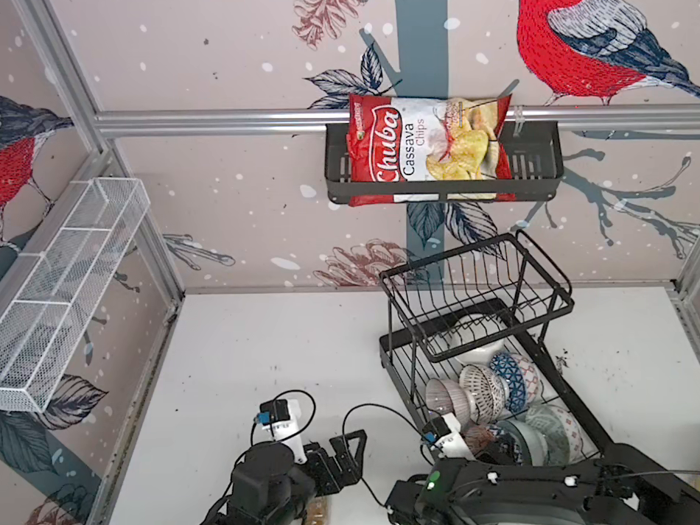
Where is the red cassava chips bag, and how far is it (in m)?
(391, 138), 0.889 m
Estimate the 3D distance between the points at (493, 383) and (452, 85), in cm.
52.8
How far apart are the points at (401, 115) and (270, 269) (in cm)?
51.8
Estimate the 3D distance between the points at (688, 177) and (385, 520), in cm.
87.8
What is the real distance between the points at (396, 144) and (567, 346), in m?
0.544
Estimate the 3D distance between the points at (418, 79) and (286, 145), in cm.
27.6
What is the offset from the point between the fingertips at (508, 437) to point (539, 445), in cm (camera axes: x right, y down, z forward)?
5.8, 2.1, 4.1
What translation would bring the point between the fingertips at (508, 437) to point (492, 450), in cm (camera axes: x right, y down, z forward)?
-4.1, -0.1, -9.3
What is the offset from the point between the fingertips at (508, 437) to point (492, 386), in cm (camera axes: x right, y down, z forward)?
-1.2, -7.3, 8.3
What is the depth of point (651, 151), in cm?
102.8
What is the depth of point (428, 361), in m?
0.817
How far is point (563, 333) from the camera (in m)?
1.148
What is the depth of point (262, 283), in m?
1.275
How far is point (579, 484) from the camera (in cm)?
52.1
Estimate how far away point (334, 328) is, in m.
1.222
